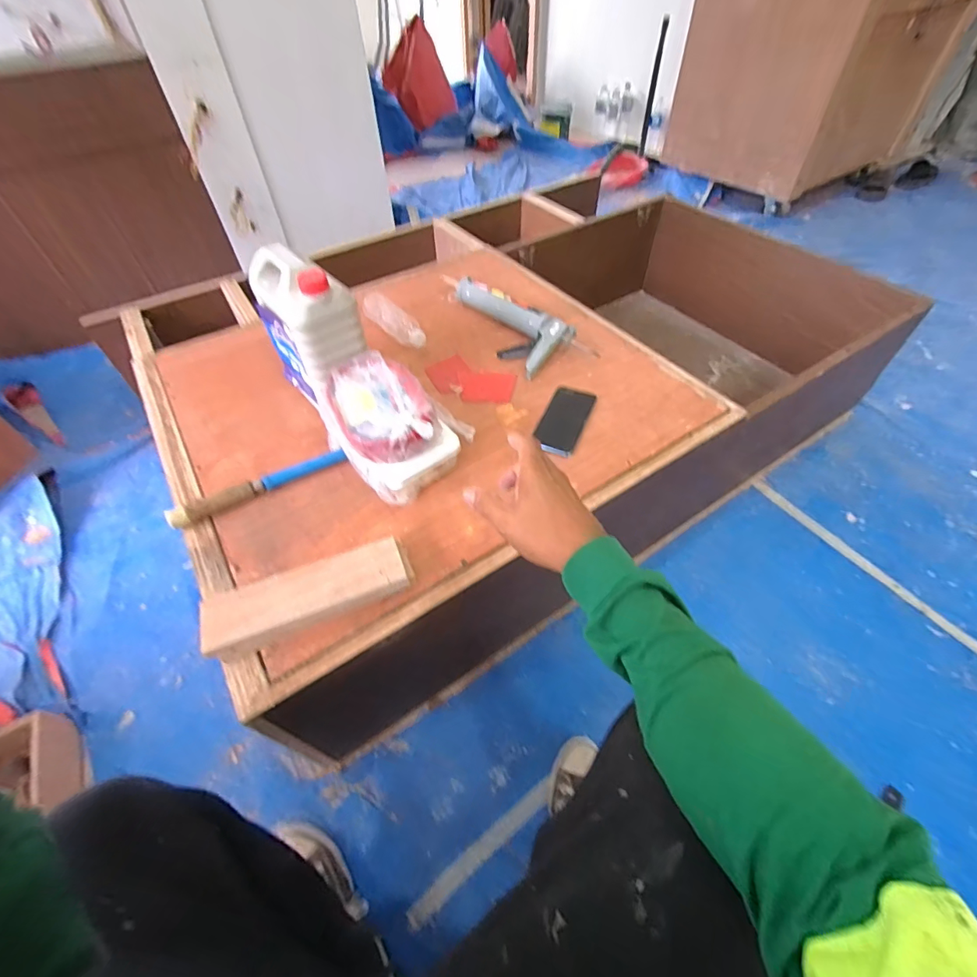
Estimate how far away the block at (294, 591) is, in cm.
57.5
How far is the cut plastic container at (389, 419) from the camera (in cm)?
70.3
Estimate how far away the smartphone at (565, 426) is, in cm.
78.2
